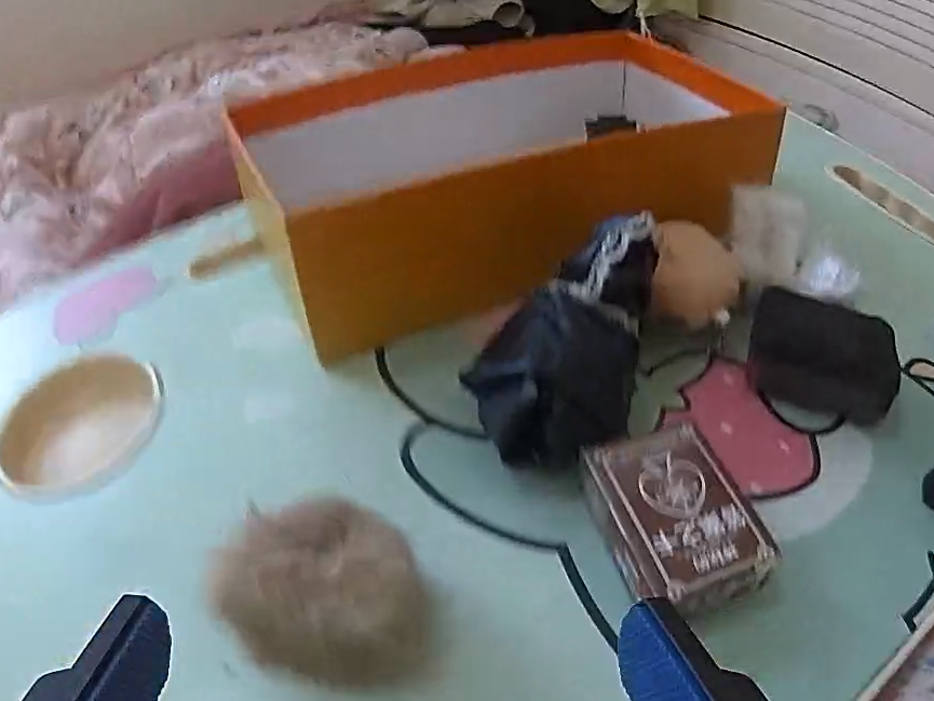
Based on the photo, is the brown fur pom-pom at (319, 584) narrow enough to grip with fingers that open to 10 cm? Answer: Yes
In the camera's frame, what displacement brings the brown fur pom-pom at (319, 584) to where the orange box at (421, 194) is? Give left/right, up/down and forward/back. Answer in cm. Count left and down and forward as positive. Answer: [-2.8, -11.5, 5.1]
